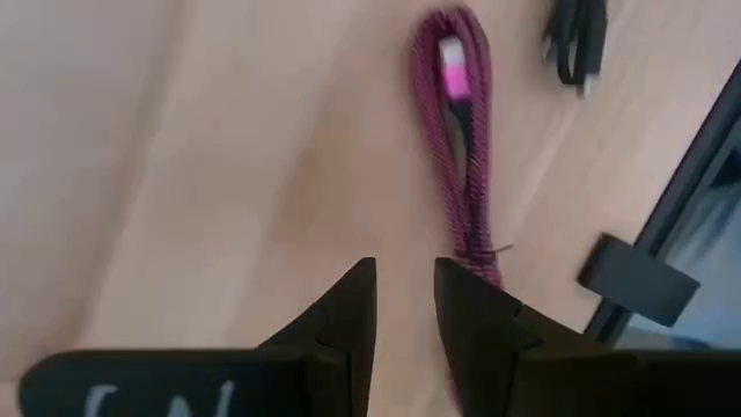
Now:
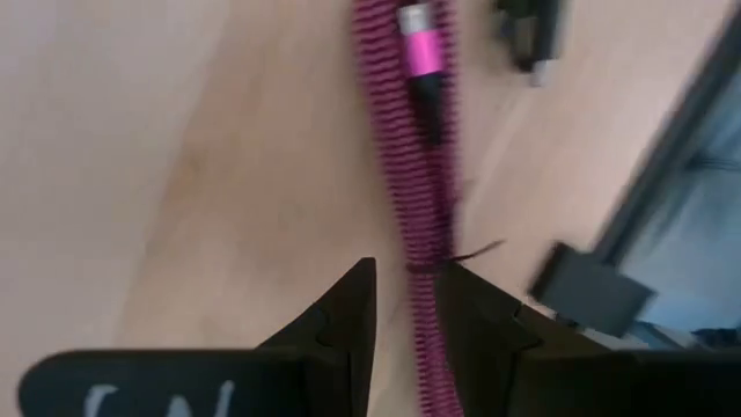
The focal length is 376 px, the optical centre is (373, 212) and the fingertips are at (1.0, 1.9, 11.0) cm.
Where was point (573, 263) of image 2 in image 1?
[616, 254]
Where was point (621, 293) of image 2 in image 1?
[666, 282]
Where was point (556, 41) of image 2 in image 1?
[598, 60]
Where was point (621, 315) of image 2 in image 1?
[667, 303]
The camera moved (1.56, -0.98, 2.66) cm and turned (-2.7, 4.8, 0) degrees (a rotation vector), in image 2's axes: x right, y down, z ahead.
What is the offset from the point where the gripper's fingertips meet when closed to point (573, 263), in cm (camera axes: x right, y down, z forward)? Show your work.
Match in image 1: (616, 254)
Lens distortion: small
Without the rotation = (616, 254) rotated by (2.7, -4.8, 0) degrees = (573, 235)
Shift in y = 235 - 263 = -28 px
Pixels from centre = 235 - 212 = 23 px
Depth = (focal length × move down - pixels from centre × move ahead) / shift = (376 × (-0.98) - 23 × 2.66) / (-28) = (-368.48 - 61.18) / (-28) = -429.66 / (-28) = 15.3 cm
Right of the camera = (x - centre x) × depth / focal length = (573 - 373) × 15.3 / 376 = 8.1 cm
Down from the camera = (y - centre y) × depth / focal length = (263 - 212) × 15.3 / 376 = 2.1 cm
From the fingertips = (right, down, depth) - fingertips = (8.1, 2.1, 15.3) - (1.0, 1.9, 11.0) = (7.1, 0.2, 4.3) cm
Would closing now pinch that exact spot? no
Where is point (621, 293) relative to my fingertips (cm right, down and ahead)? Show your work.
Match in image 1: (666, 282)
Lens distortion: small
Without the rotation = (666, 282) rotated by (2.7, -4.8, 0) degrees = (617, 260)
Shift in y = 260 - 293 = -33 px
Pixels from centre = 260 - 212 = 48 px
Depth = (focal length × move down - pixels from centre × move ahead) / shift = (376 × (-0.98) - 48 × 2.66) / (-33) = (-368.48 - 127.68) / (-33) = -496.16 / (-33) = 15.0 cm
Right of the camera = (x - centre x) × depth / focal length = (621 - 373) × 15.0 / 376 = 9.9 cm
Down from the camera = (y - centre y) × depth / focal length = (293 - 212) × 15.0 / 376 = 3.2 cm
From the fingertips = (right, down, depth) - fingertips = (9.9, 3.2, 15.0) - (1.0, 1.9, 11.0) = (8.9, 1.3, 4.0) cm
Would closing now pinch that exact spot? no
